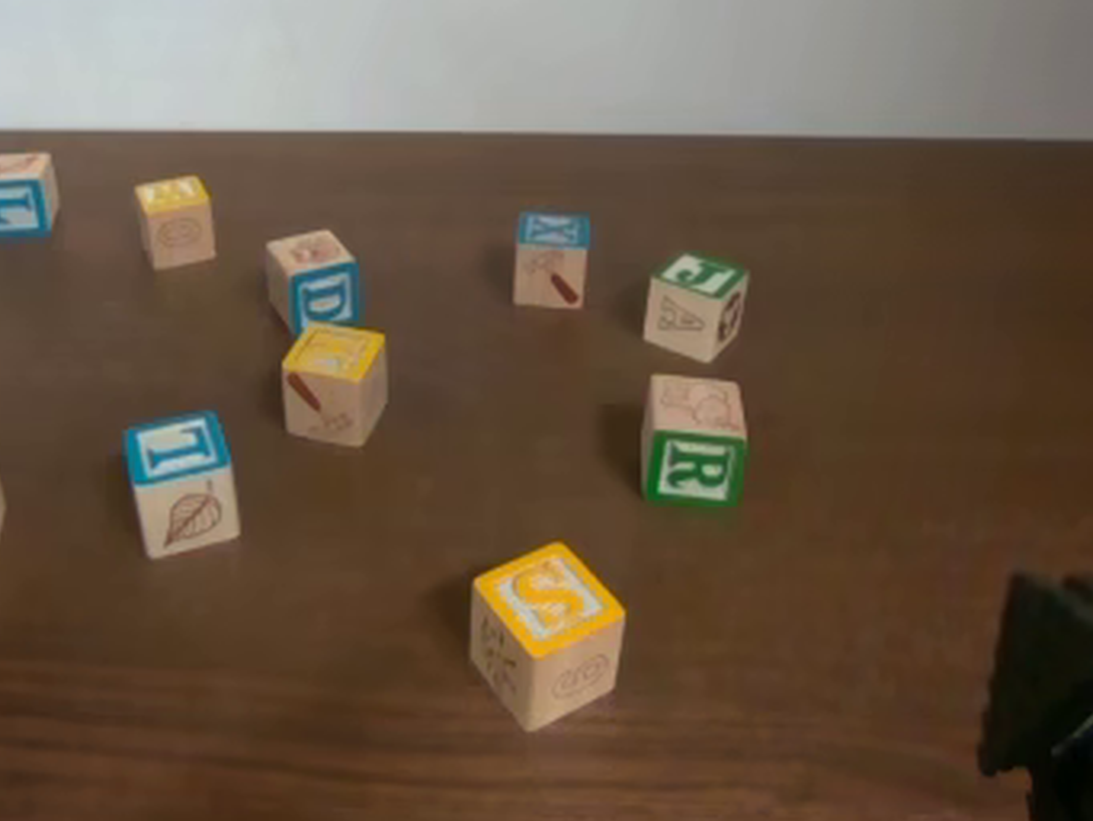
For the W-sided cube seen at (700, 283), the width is 3.4 centimetres.
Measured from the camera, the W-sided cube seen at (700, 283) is 40.9 centimetres away.
